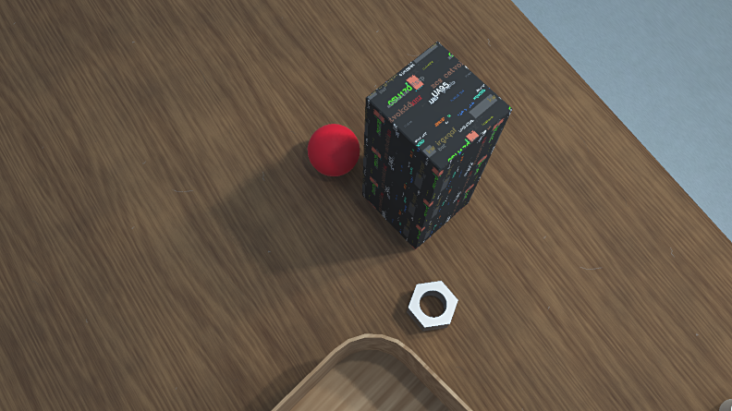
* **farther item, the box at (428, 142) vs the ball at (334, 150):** The ball
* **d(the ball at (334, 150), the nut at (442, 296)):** 16.4 cm
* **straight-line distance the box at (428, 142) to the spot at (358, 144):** 17.4 cm
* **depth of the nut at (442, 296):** 57.5 cm
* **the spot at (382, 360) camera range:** 56.5 cm
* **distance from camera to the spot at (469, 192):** 58.0 cm
